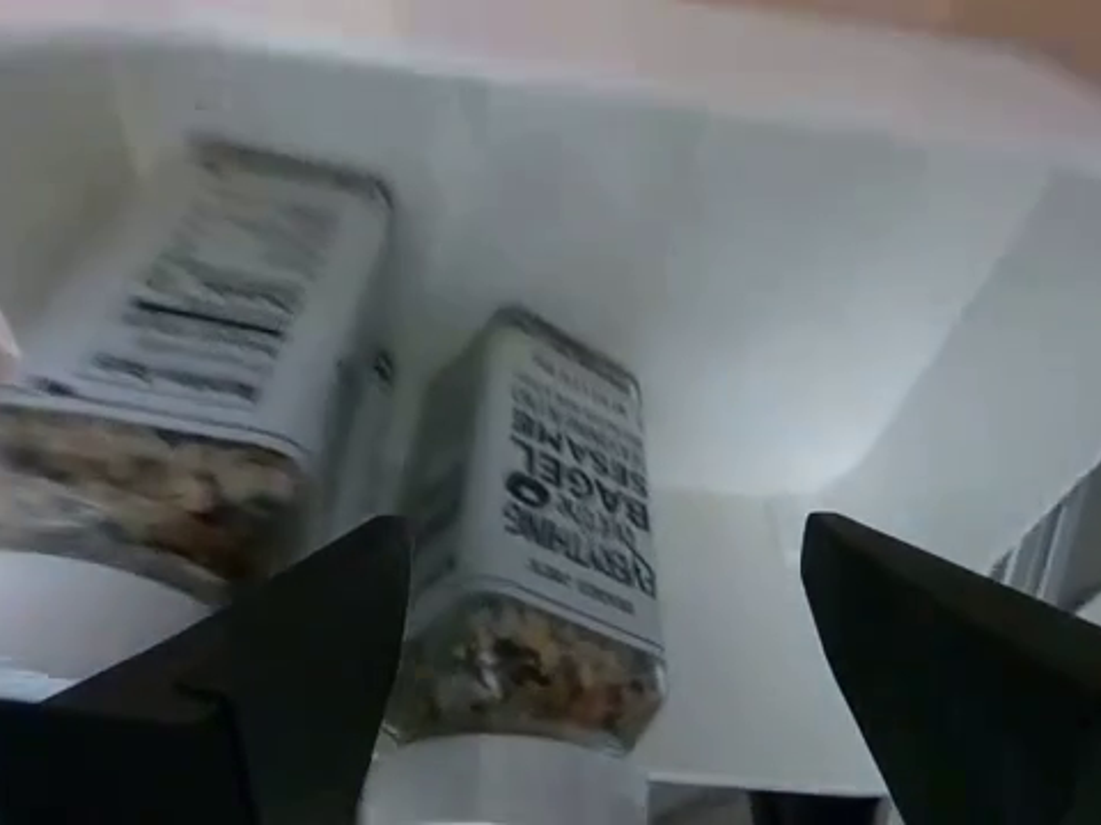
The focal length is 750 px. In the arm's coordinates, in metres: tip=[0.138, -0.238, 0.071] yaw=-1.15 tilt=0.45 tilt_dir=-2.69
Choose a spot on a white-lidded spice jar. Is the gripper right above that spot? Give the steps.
White-lidded spice jar: pixel (136, 450)
Going straight down, the gripper lands at: (571, 256)
Offset right in the image ≈ -0.056 m
Offset up in the image ≈ 0.026 m (measured parallel to the ground, though from here the point appears below the landing spot)
Image right, in the arm's axes = (cos(yaw), sin(yaw)) = (cos(-1.15), sin(-1.15)) = (0.408, -0.913)
Image up, in the arm's axes = (-sin(yaw), cos(yaw)) = (0.913, 0.408)
Move = offset right × image right + offset up × image up = -0.056 × (0.408, -0.913) + 0.026 × (0.913, 0.408) = (0.001, 0.062) m
New position = tip + move = (0.138, -0.238) + (0.001, 0.062) = (0.139, -0.176) m
Distance to move = √(0.001² + 0.062²) = 0.062 m
Lined up (within 0.02 m)? 0.062 ≥ 0.02, so no
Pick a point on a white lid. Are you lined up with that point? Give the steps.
White lid: pixel (8, 622)
Going straight down, the gripper lands at: (571, 256)
Offset right in the image ≈ -0.062 m
Offset up in the image ≈ 0.026 m (measured parallel to the ground, though from here the point appears below the landing spot)
Image right, in the arm's axes = (cos(yaw), sin(yaw)) = (cos(-1.15), sin(-1.15)) = (0.408, -0.913)
Image up, in the arm's axes = (-sin(yaw), cos(yaw)) = (0.913, 0.408)
Move = offset right × image right + offset up × image up = -0.062 × (0.408, -0.913) + 0.026 × (0.913, 0.408) = (-0.002, 0.067) m
New position = tip + move = (0.138, -0.238) + (-0.002, 0.067) = (0.136, -0.171) m
Distance to move = √((-0.002)² + 0.067²) = 0.067 m
Lined up (within 0.02 m)? 0.067 ≥ 0.02, so no
